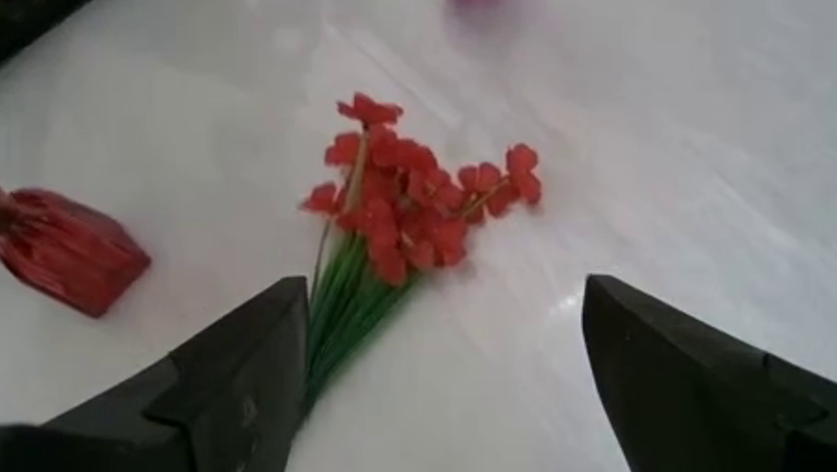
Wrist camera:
Prompt: Which side of the red vase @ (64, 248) do I put my fingers on to slide it closer to the gripper, left or right, in the camera view?
Response: left

Prompt: Suppose I mirror this picture across its horizontal axis. Would the red vase then appear on the left or right?
Response: left

